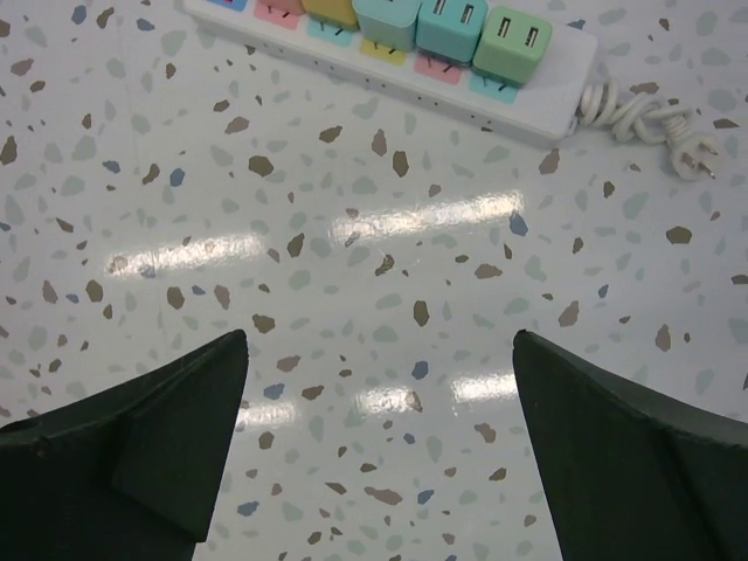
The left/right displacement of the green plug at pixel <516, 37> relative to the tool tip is 3.3 inches right.
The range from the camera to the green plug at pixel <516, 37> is 11.0 inches.
